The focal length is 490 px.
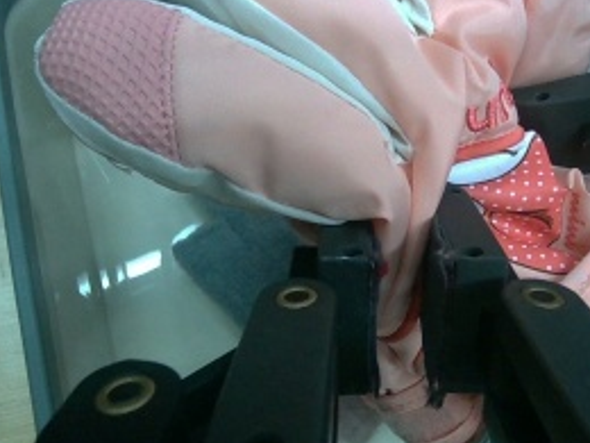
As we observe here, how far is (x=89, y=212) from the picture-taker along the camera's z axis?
0.821 feet

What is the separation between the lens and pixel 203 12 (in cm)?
7.4

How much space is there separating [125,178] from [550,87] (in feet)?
0.709

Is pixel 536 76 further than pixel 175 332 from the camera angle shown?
No

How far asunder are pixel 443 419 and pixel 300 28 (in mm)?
79

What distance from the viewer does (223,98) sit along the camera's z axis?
7.0cm

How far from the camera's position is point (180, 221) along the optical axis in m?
0.257

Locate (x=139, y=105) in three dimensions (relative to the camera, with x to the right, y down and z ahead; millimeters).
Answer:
(-21, -16, 70)

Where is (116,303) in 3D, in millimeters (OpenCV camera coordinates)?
(-81, 37, 236)

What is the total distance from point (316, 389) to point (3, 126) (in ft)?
0.527

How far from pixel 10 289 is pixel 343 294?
212 mm

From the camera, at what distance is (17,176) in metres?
0.168

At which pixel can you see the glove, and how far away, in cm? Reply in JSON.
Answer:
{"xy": [296, 78], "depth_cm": 7.4}

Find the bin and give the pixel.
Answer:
(5, 214)

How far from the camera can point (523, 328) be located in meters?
0.059

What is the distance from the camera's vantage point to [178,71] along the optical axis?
0.069 meters

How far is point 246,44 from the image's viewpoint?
7.2 centimetres

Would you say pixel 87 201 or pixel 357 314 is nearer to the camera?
pixel 357 314

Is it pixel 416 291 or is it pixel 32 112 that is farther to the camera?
pixel 32 112
